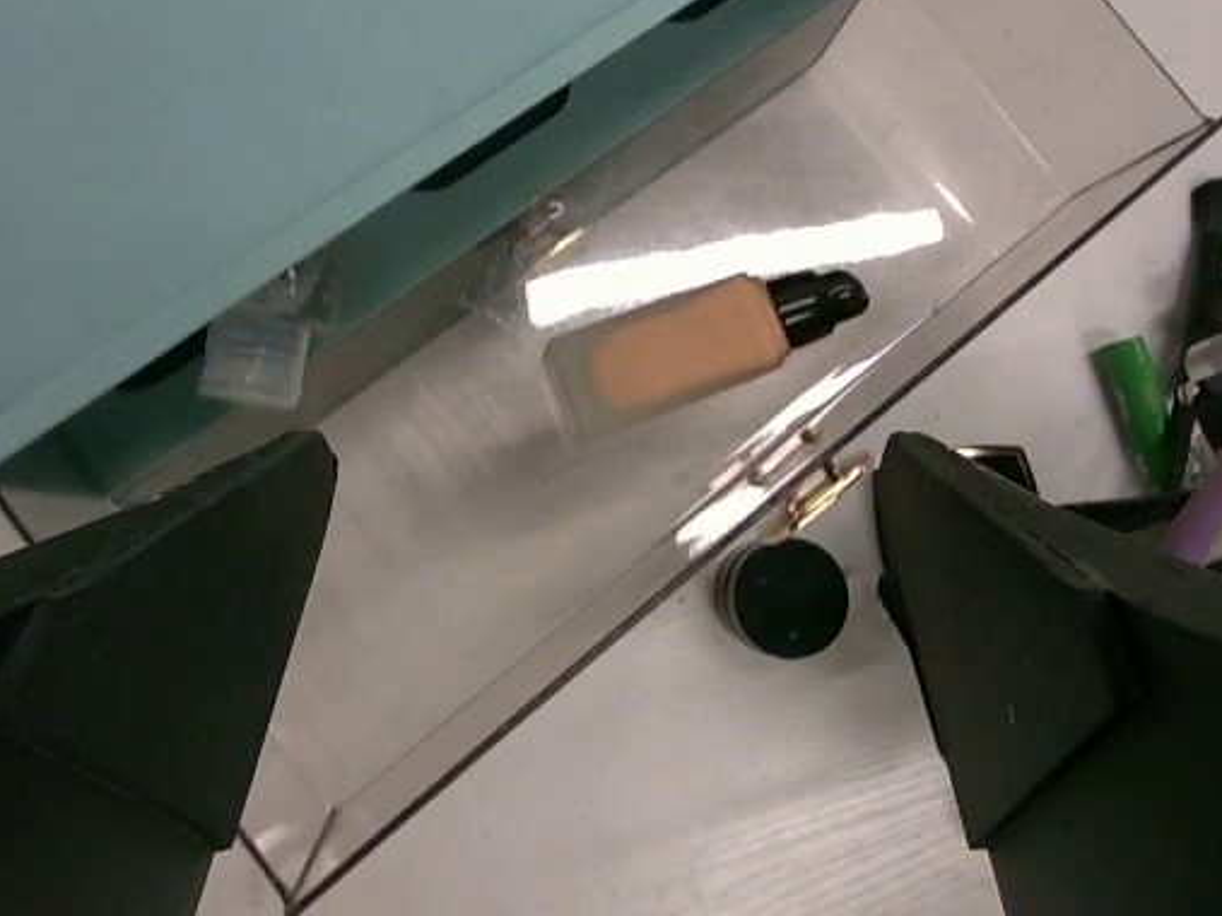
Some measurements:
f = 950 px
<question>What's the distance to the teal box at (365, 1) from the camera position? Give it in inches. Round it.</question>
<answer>Its depth is about 9 in.</answer>
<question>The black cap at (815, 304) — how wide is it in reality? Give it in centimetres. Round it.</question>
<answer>2 cm or so.</answer>
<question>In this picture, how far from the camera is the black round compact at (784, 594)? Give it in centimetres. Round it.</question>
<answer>About 35 cm.</answer>
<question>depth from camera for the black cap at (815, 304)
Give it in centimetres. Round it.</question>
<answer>I'd estimate 29 cm.</answer>
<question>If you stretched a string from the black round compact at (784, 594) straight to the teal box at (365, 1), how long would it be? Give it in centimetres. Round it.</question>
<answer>Looks like 25 cm.</answer>
